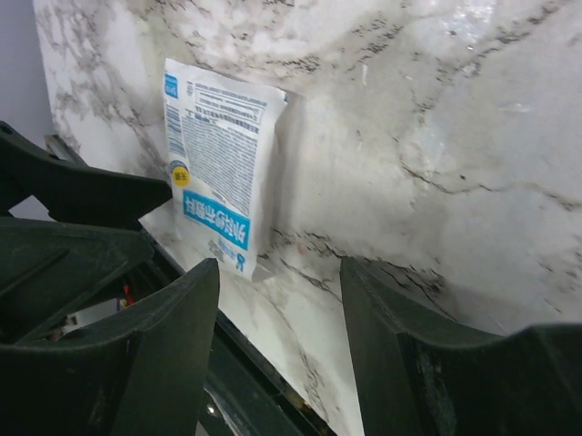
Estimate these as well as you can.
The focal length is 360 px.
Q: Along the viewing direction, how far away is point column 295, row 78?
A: about 0.149 meters
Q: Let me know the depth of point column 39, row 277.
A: about 0.160 meters
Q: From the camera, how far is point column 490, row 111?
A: about 0.099 meters
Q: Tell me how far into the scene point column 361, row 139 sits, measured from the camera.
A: about 0.132 meters
